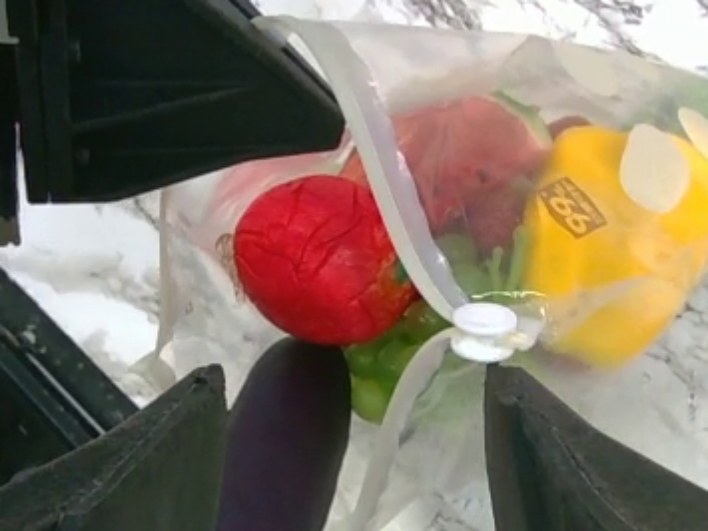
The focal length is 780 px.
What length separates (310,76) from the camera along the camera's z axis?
0.215 meters

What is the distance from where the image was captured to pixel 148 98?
0.622 feet

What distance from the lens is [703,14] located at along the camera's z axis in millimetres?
421

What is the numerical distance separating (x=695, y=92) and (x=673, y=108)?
3.0 cm

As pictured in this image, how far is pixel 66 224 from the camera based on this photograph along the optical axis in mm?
515

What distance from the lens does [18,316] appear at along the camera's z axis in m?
0.512

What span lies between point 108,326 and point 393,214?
34.1 centimetres

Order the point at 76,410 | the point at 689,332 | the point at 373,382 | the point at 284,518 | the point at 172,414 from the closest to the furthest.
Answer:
the point at 172,414 → the point at 284,518 → the point at 373,382 → the point at 689,332 → the point at 76,410

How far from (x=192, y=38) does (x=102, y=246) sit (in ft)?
1.127

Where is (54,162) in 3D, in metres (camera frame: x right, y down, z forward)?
(-0.068, -0.023, 0.181)

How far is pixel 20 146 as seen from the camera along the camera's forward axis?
0.178m

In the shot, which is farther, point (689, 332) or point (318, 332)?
point (689, 332)

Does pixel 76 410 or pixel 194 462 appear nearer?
pixel 194 462

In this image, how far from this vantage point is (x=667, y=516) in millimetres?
74

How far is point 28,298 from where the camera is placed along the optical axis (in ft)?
1.683

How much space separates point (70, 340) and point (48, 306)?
2.8 cm

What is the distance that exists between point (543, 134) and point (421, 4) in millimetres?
258

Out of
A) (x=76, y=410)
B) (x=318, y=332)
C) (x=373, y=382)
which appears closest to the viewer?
(x=318, y=332)

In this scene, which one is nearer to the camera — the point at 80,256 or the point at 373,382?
the point at 373,382

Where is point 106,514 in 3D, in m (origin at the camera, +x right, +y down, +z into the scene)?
(-0.026, 0.026, 0.084)

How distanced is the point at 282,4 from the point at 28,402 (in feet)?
0.969

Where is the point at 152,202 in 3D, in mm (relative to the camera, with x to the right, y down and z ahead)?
(-126, -39, 499)

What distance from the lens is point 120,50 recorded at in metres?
0.179
